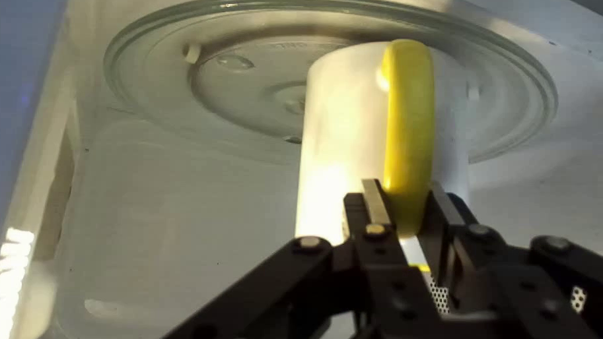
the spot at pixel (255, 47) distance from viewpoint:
22.8cm
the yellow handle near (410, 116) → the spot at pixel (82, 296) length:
31.6cm
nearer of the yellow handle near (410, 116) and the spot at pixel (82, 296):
The yellow handle near (410, 116)
